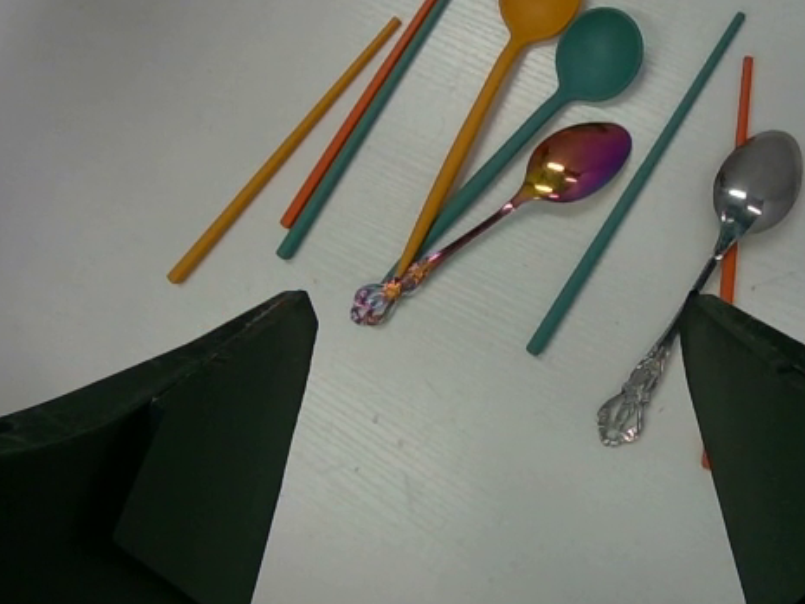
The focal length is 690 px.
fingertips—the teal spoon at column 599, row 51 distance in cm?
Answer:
~19.9cm
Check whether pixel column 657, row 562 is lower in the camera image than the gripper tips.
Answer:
yes
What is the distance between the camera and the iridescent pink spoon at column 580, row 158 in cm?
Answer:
~31.7cm
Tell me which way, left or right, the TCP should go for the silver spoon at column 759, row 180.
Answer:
right
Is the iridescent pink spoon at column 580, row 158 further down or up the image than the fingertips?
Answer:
up
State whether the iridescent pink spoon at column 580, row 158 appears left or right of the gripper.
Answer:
right
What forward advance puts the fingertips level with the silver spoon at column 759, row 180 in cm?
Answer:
~12.4cm
